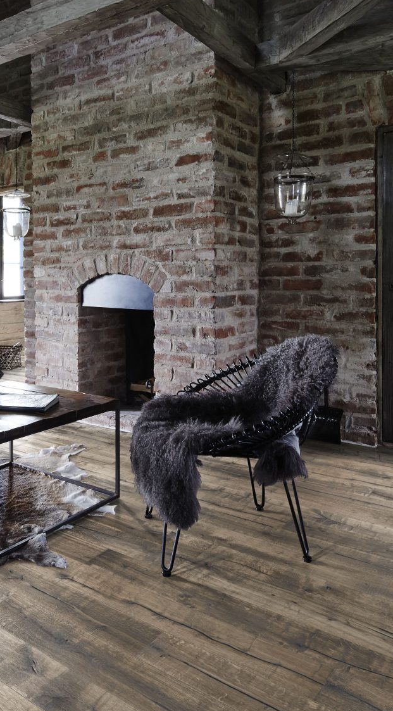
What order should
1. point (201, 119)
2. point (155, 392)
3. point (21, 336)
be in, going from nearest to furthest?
1. point (201, 119)
2. point (155, 392)
3. point (21, 336)

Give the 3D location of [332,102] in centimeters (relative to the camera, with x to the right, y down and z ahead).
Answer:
(86, -162, 386)

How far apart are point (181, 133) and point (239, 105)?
45 cm

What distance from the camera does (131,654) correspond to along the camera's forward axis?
1.84 m

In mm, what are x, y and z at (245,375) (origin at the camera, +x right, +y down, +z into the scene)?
(236, 86, 3111)

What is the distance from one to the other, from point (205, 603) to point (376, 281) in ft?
7.93

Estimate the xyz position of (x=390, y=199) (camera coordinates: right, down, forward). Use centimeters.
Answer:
(119, -98, 384)

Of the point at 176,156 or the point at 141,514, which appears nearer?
the point at 141,514

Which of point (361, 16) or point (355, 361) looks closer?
point (361, 16)

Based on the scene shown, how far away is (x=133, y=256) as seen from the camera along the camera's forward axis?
3.95m

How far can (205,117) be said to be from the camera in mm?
3547

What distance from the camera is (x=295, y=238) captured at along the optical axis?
406cm

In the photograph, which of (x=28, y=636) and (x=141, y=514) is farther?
(x=141, y=514)

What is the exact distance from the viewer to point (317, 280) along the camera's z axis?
403cm

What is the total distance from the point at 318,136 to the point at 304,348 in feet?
6.19

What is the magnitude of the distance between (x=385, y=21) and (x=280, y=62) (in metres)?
0.60

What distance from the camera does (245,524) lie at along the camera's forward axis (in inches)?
110

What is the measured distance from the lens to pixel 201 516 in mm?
2878

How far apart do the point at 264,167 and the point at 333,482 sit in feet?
6.82

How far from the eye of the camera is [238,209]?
3.84 m

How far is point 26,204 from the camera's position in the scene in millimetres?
5770

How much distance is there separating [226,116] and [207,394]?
70.8 inches

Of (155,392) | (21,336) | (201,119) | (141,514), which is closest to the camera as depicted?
(141,514)
